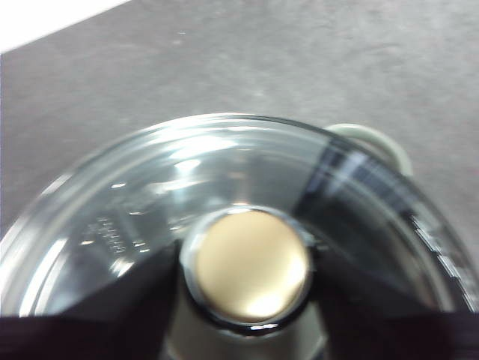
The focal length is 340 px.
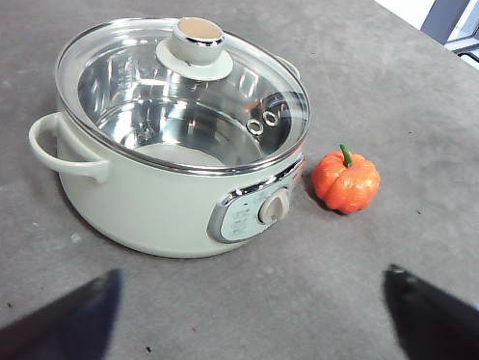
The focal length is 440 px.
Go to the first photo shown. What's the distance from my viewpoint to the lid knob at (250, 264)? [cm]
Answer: 10.6
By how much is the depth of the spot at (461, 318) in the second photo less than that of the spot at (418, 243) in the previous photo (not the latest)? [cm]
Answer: 6.5
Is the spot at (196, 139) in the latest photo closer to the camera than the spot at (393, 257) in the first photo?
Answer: nope
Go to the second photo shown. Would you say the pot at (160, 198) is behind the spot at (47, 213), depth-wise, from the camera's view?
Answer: nope
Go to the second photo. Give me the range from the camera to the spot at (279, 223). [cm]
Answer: 51.2
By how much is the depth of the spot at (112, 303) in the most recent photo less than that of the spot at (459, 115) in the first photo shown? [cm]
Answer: 31.4
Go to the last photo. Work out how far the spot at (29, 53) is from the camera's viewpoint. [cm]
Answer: 64.3
